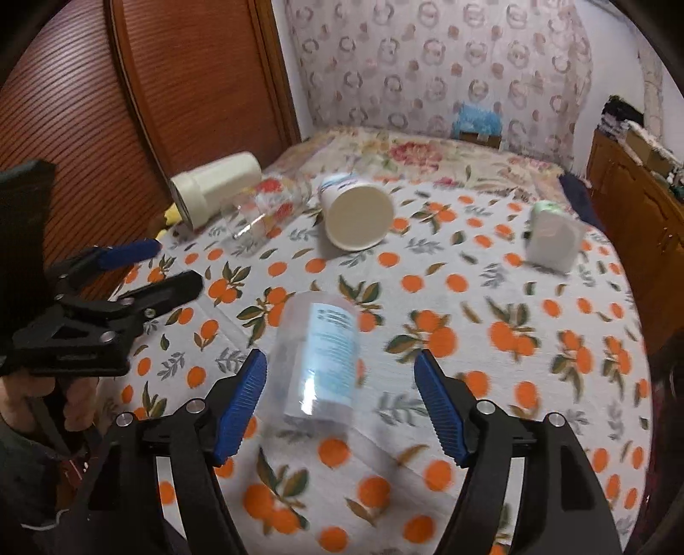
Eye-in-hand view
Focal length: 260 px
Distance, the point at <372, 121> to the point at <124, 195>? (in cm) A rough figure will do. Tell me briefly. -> Approximately 191 cm.
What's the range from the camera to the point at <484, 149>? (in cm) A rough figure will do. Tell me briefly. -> Close to 108 cm.
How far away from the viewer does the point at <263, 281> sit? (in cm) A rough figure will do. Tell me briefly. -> Around 26 cm.
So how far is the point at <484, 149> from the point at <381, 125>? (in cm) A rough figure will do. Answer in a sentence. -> My estimate is 108 cm.
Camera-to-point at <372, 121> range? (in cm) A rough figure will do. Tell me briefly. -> Estimated at 185 cm.
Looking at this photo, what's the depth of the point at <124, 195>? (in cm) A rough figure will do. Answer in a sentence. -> The camera is 61 cm from the point at <124, 195>.
